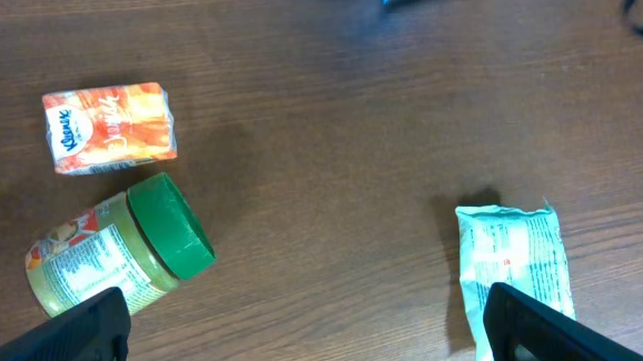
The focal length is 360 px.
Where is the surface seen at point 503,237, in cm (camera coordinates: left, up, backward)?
(-13.3, -4.1, -26.7)

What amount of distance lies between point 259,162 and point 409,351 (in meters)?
0.18

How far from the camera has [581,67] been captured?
0.35m

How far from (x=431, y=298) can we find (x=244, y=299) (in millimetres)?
144

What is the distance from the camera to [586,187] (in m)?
0.33

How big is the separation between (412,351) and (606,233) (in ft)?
0.69

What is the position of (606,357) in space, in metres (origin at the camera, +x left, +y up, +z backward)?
(-0.048, -0.030, -0.063)

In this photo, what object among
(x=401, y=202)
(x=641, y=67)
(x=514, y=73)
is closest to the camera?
(x=401, y=202)

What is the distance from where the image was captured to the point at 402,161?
29.9 cm

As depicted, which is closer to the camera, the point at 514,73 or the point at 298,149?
the point at 298,149

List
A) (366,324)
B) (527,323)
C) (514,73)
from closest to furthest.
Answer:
(527,323)
(366,324)
(514,73)

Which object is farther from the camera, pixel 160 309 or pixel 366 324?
pixel 366 324

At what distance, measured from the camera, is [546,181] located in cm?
32.4

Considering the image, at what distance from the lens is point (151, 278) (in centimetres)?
19.1

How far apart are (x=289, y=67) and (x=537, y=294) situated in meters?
0.25

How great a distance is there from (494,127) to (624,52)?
0.18 meters

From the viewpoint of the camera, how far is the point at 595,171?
1.101 feet

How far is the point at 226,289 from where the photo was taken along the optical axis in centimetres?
25.6

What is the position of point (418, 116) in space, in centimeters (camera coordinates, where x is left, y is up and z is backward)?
(-8.2, 5.5, -30.9)

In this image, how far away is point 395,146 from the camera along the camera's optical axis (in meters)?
0.30

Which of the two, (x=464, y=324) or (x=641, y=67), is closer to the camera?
(x=464, y=324)

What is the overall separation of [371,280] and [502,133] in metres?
0.17

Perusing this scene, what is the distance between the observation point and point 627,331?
31.4cm
